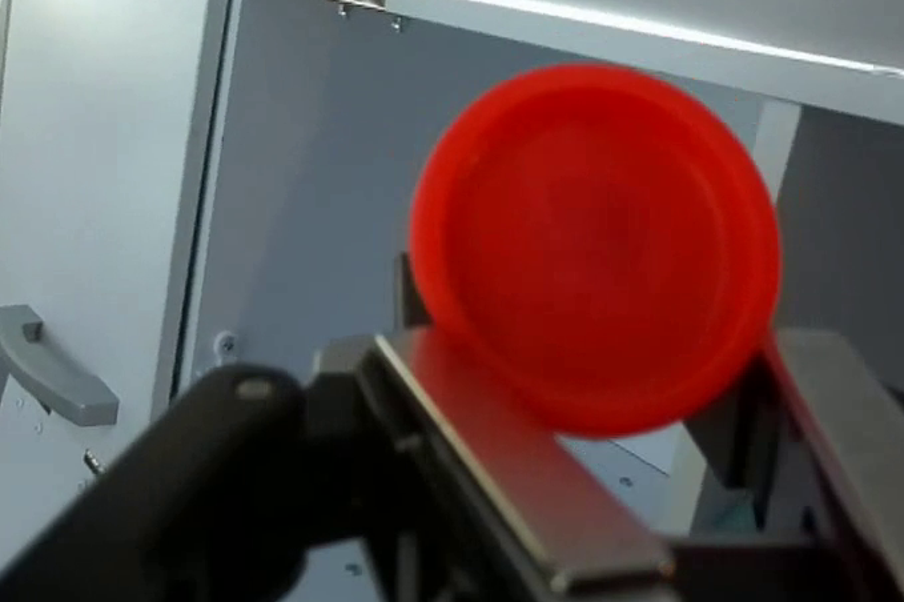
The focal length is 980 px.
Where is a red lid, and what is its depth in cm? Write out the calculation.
Pixel: (597, 251)
Endpoints: (453, 122), (743, 369)
Span in pixels = sqrt((743 - 453)^2 + (369 - 122)^2) = 381 px
True span ≈ 4.7 cm
Distance from the camera = focal length * true span / span in pixels = 980 * 4.7 / 381 = 12.1 cm
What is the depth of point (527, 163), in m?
0.131
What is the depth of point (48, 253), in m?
0.533
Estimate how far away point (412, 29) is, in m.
0.459
